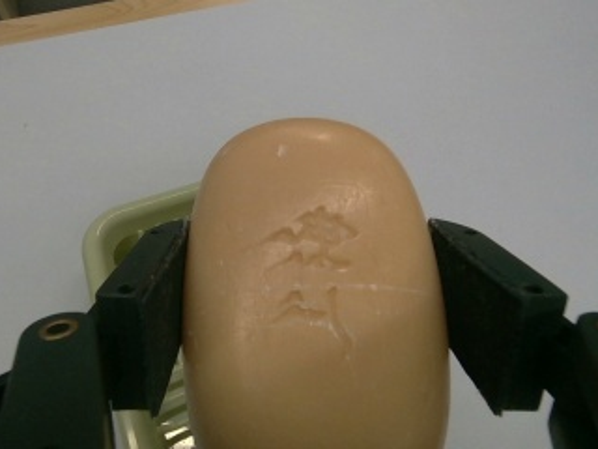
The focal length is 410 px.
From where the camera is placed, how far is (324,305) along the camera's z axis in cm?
7.5

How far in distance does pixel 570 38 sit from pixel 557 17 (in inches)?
1.14

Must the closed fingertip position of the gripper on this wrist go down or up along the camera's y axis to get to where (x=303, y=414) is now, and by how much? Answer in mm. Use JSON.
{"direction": "down", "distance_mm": 25}

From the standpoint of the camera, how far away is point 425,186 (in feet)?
0.810

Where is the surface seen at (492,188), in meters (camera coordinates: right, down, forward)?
(0.115, -0.022, 0.251)

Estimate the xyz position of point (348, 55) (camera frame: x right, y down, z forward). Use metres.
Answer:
(0.037, -0.127, 0.309)

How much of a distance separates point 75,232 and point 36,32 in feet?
0.710

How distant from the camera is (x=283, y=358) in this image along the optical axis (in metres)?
0.071

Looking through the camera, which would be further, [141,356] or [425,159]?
[425,159]

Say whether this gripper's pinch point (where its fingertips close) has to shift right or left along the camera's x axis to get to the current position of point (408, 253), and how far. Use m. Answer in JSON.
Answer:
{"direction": "right", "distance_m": 0.021}

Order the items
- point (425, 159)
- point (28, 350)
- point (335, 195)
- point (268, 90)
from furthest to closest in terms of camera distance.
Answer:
point (268, 90)
point (425, 159)
point (335, 195)
point (28, 350)

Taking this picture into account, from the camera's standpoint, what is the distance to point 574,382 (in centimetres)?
6.6

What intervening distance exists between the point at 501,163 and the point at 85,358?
0.266 meters

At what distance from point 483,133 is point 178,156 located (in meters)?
0.197

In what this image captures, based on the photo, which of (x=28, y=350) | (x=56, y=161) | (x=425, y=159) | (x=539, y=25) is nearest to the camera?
(x=28, y=350)

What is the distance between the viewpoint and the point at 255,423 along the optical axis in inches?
2.72

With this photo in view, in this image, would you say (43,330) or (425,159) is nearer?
(43,330)

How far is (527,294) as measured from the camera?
68 millimetres

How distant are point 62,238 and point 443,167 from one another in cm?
22.3

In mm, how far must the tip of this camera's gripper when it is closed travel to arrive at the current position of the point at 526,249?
169

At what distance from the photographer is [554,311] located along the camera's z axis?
6.9 centimetres

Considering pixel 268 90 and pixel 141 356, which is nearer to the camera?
pixel 141 356

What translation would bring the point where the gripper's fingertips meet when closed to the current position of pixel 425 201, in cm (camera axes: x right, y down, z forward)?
(7.2, -2.1, 12.7)

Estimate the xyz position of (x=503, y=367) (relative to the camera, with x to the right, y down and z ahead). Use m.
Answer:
(0.035, 0.024, 0.072)

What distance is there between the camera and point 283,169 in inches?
3.35

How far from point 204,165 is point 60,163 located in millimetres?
85

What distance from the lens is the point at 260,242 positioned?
79 millimetres
